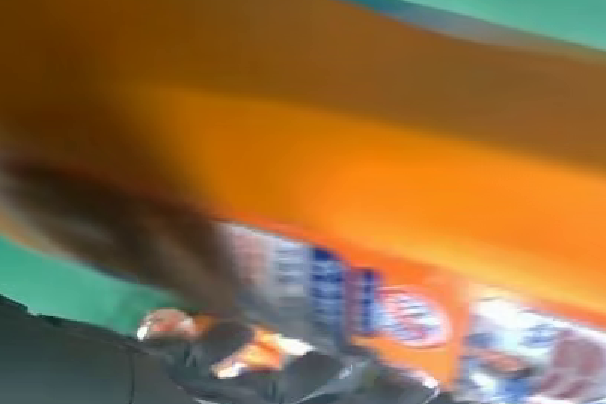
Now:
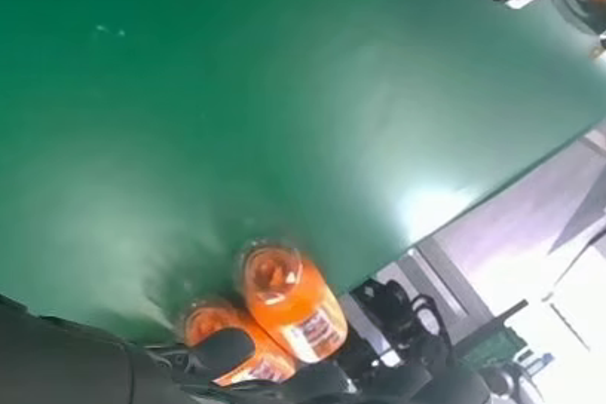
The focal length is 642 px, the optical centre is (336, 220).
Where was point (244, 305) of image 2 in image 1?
hidden
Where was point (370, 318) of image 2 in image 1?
hidden
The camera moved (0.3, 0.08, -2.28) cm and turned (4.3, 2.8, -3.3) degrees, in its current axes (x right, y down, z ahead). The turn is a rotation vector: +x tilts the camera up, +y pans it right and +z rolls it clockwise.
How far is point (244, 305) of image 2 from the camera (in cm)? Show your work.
Same point in image 1: hidden, so can't triangulate
Depth ~ 56.4 cm
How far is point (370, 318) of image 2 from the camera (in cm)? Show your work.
Same point in image 1: hidden, so can't triangulate
Depth ~ 147.4 cm
